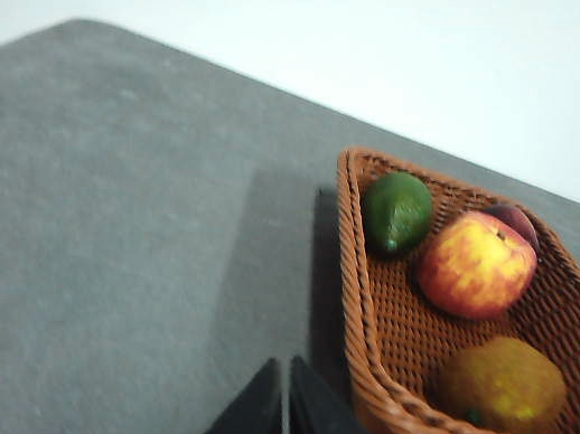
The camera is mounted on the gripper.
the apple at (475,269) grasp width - 6.6 centimetres.
